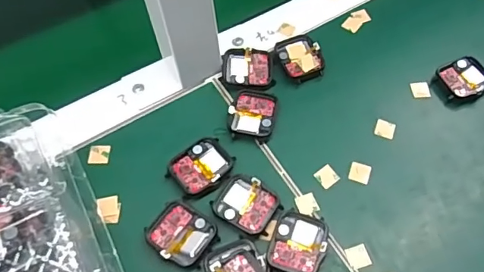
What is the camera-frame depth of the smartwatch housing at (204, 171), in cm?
36.9
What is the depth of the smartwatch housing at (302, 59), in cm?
42.9
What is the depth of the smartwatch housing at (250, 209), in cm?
35.4
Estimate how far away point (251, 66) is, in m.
0.412
